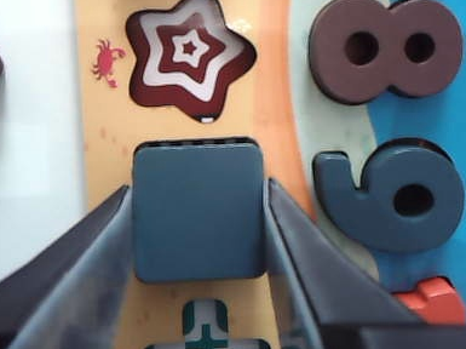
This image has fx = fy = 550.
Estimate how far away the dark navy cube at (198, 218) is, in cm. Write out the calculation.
Actual span ≈ 2.7 cm
Edge pixels: (197, 142), (199, 279)
Span in pixels = sqrt((199 - 197)^2 + (279 - 142)^2) = 137 px
Distance = focal length * actual span / span in pixels = 550 * 2.7 / 137 = 10.8 cm
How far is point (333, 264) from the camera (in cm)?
7.8
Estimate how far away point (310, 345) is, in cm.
6.6
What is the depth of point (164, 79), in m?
0.149
